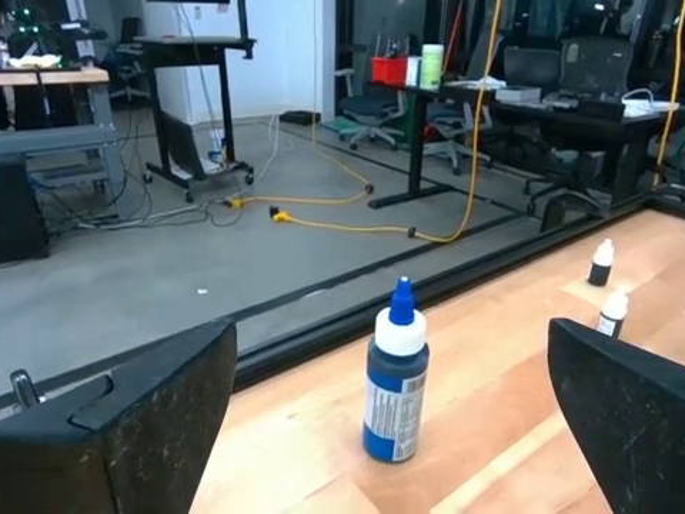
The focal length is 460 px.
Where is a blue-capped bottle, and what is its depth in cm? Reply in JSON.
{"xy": [397, 351], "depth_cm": 24.4}
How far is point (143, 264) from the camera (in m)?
2.186
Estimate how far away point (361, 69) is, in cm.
476.9
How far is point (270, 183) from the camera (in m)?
3.263
